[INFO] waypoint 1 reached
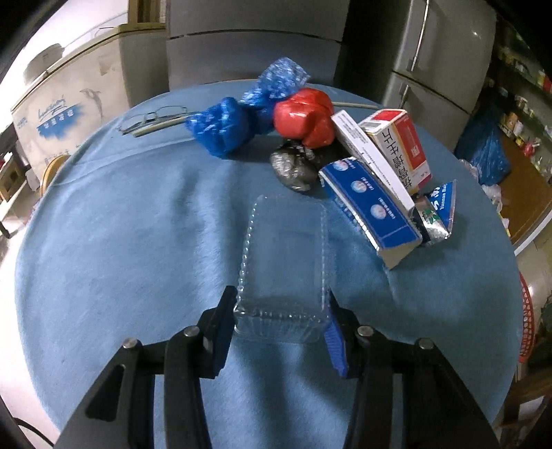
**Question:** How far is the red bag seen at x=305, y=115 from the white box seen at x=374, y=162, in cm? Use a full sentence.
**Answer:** The red bag seen at x=305, y=115 and the white box seen at x=374, y=162 are 6.8 centimetres apart.

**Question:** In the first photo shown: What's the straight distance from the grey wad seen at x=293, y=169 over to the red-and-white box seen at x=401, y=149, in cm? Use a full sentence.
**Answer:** A straight line from the grey wad seen at x=293, y=169 to the red-and-white box seen at x=401, y=149 would be 10.5 centimetres long.

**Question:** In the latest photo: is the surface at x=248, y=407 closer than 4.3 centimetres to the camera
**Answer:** no

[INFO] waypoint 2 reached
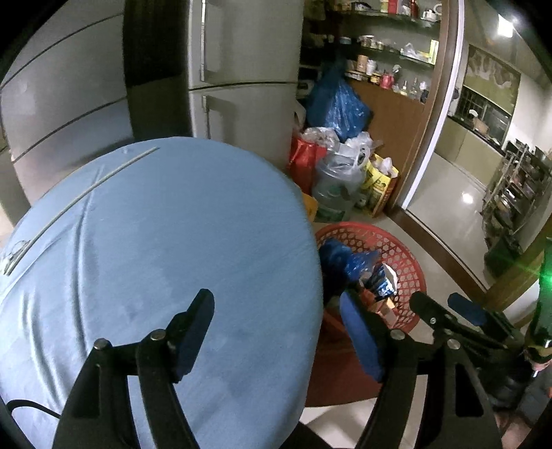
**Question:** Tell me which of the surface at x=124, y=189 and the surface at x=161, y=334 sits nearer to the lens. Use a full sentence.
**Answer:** Measured from the camera, the closer of the surface at x=124, y=189 and the surface at x=161, y=334 is the surface at x=161, y=334.

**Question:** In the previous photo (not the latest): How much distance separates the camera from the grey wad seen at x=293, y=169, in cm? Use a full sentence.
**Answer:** From where the picture was taken, the grey wad seen at x=293, y=169 is about 18.8 centimetres away.

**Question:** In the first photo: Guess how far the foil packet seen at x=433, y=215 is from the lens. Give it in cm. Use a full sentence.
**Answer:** The z-distance from the camera to the foil packet seen at x=433, y=215 is 16.3 centimetres.

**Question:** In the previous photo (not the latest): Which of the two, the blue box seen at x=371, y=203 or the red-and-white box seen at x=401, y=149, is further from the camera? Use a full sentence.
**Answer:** Given the blue box seen at x=371, y=203 and the red-and-white box seen at x=401, y=149, the farther one from the lens is the red-and-white box.

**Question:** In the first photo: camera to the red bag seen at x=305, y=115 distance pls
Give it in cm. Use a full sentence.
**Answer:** The distance from the camera to the red bag seen at x=305, y=115 is 15.1 centimetres.

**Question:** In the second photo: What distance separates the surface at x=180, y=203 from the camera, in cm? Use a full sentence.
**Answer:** In camera coordinates, the surface at x=180, y=203 has a depth of 35.2 centimetres.

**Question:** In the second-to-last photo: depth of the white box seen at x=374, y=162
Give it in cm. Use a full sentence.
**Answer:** Seen from the camera, the white box seen at x=374, y=162 lies at a depth of 15.3 centimetres.

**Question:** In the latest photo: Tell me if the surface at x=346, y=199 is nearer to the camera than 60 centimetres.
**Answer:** no

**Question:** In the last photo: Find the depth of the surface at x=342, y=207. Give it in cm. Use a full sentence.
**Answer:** The z-distance from the camera to the surface at x=342, y=207 is 107.4 centimetres.

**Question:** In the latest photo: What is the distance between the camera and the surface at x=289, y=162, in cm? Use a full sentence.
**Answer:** The camera is separated from the surface at x=289, y=162 by 116.3 centimetres.

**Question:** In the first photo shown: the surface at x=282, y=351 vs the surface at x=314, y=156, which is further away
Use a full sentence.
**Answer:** For the surface at x=282, y=351 versus the surface at x=314, y=156, the deeper object is the surface at x=314, y=156.

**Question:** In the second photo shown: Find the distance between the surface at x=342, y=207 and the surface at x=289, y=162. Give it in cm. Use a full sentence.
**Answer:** distance from the surface at x=342, y=207 to the surface at x=289, y=162 is roughly 39.2 centimetres

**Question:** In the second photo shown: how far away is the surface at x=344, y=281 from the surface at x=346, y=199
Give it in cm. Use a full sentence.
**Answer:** A straight line from the surface at x=346, y=199 to the surface at x=344, y=281 would be 81.4 centimetres long.

